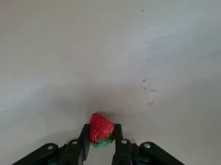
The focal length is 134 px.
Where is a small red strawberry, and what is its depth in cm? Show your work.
Position in the image: (100, 129)
Endpoints: (101, 147), (102, 115)
Apparent size = √((102 − 101)² + (147 − 115)²) = 32 px
True size ≈ 3.3 cm
Depth = focal length × true size / apparent size = 134 × 3.3 / 32 = 13.8 cm
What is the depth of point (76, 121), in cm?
16.1
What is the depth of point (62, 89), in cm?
15.9
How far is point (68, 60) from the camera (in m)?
0.16
